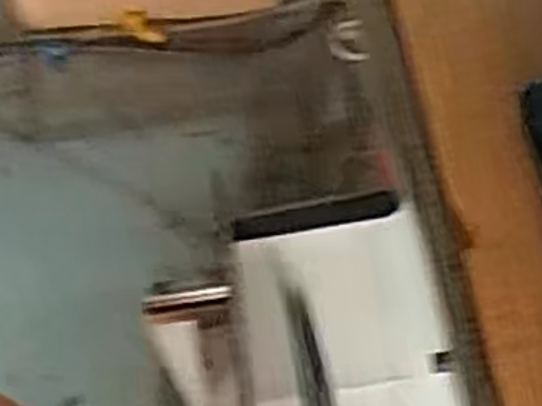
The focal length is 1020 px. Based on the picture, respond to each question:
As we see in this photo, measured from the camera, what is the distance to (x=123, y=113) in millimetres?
1755

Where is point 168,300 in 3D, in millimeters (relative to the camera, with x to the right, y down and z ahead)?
(-92, 88, 925)

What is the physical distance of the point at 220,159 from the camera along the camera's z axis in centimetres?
173.2

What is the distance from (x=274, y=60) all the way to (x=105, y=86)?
311 mm

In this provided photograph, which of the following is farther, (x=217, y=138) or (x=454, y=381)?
(x=217, y=138)

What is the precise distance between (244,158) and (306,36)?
0.266 meters

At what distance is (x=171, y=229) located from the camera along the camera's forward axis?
1.749 metres

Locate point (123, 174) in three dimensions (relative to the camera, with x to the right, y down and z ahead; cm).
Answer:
(-25.1, -4.9, 175.1)

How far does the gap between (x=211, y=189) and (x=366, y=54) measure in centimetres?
37.6

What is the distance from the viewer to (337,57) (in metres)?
1.842

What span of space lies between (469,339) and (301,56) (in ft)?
4.290

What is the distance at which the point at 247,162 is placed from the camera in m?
1.736

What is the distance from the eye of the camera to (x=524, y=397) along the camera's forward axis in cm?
53.8

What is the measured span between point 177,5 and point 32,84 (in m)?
0.287

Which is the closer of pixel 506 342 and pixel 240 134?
pixel 506 342

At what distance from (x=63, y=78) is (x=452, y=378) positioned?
4.340 ft

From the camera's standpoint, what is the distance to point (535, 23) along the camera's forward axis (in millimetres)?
832

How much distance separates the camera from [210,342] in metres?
0.951

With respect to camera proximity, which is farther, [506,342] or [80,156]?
[80,156]

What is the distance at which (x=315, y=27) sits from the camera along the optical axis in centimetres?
181.4

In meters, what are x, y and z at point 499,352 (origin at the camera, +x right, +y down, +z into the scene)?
(0.125, 0.082, 0.553)
